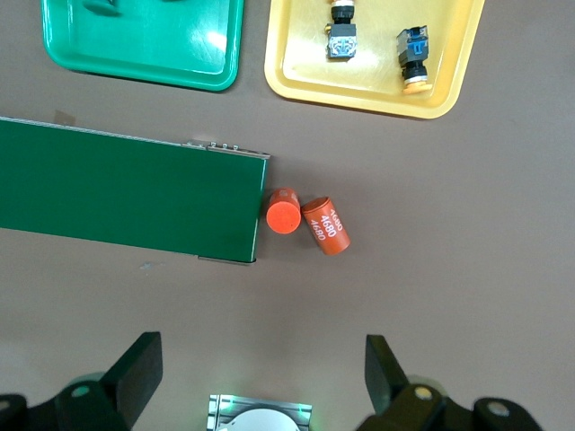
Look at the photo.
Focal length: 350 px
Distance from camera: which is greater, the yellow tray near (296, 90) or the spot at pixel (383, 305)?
spot at pixel (383, 305)
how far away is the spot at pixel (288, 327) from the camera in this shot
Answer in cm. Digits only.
61.2
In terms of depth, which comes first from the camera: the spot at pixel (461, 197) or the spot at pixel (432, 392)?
spot at pixel (432, 392)
